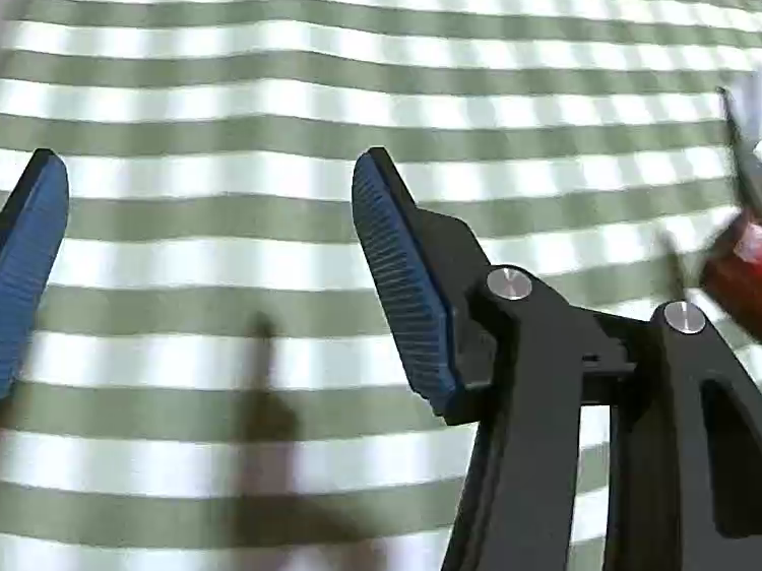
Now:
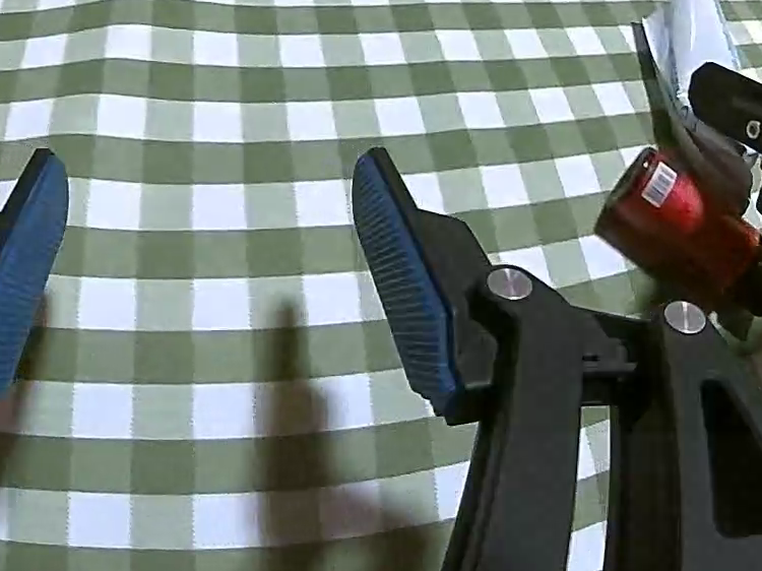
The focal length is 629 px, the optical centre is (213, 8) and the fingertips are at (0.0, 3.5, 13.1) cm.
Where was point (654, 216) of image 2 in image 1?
[744, 272]
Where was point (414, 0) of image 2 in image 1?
[467, 64]
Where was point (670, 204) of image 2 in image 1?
[757, 261]
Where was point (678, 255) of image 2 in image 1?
[750, 306]
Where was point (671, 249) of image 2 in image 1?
[745, 300]
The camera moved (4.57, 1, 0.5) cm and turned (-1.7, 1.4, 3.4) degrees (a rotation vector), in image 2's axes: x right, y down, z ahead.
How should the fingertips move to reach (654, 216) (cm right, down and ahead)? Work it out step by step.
In image 1: (744, 272)
Lens distortion: too large to triangulate
Depth by eye ≈ 14.2 cm
Right of the camera ≈ 12.8 cm
Down from the camera ≈ 6.1 cm
From the fingertips = (right, down, depth) - fingertips = (12.8, 6.1, 14.2) - (0.0, 3.5, 13.1) = (12.8, 2.6, 1.1) cm
Is that point where the fingertips would close? no
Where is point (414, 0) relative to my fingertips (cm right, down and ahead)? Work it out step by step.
In image 1: (467, 64)
Lens distortion: too large to triangulate
Depth by eye ≈ 22.4 cm
Right of the camera ≈ 7.4 cm
Down from the camera ≈ -0.3 cm
From the fingertips = (right, down, depth) - fingertips = (7.4, -0.3, 22.4) - (0.0, 3.5, 13.1) = (7.4, -3.8, 9.3) cm
Is that point where the fingertips would close? no
